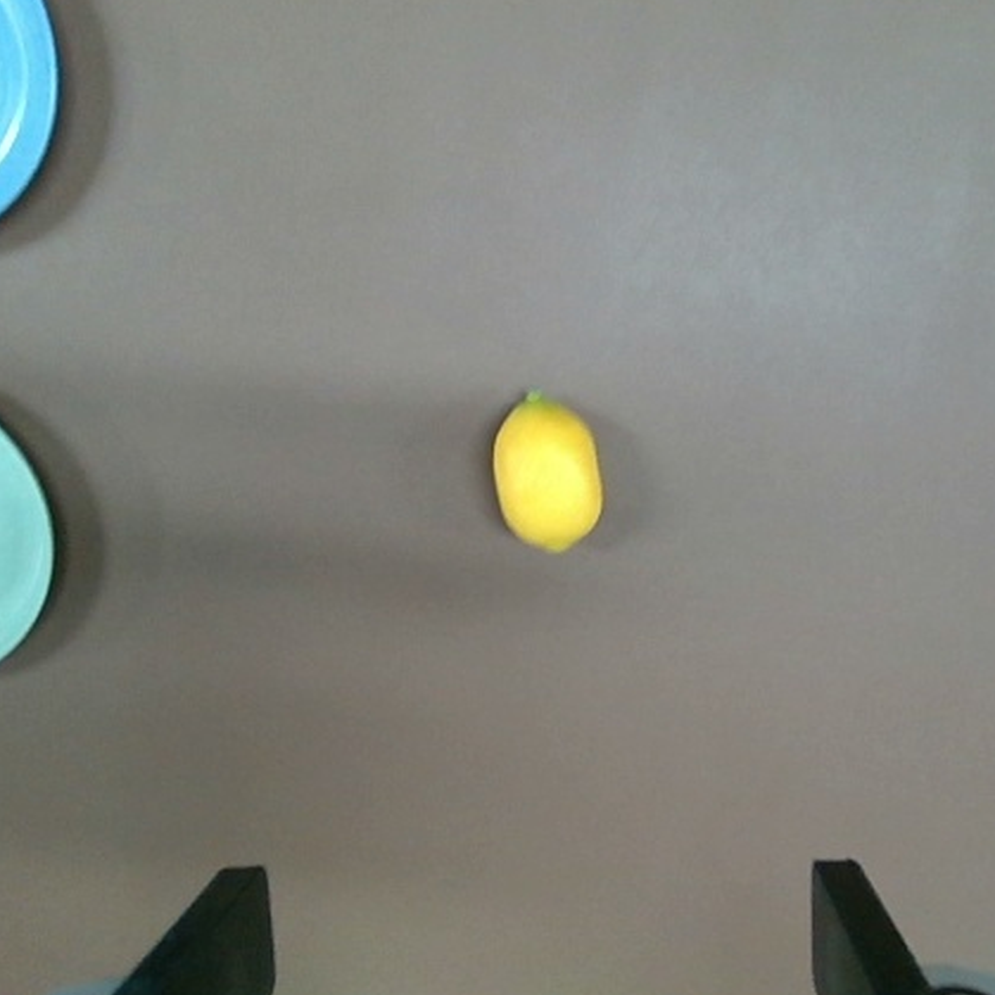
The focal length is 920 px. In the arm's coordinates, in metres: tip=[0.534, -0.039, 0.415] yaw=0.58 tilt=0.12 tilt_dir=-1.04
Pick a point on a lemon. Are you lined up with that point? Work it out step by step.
Lemon: at (547, 478)
Spot straight below the gripper: (582, 496)
Gap right in the image: about -0.019 m
Gap up in the image: about 0.011 m
Image right, in the arm's axes = (cos(yaw), sin(yaw)) = (cos(0.58), sin(0.58)) = (0.836, 0.548)
Image up, in the arm's axes = (-sin(yaw), cos(yaw)) = (-0.548, 0.836)
Move = gap right * image right + gap up * image up = -0.019 * (0.836, 0.548) + 0.011 * (-0.548, 0.836) = (-0.022, -0.001) m
Goal = tip + move = (0.534, -0.039) + (-0.022, -0.001) = (0.512, -0.040) m
Length of the move = sqrt((-0.022)^2 + (-0.001)^2) = 0.022 m
Lined up (within 0.02 m)? 0.022 >= 0.02, so no
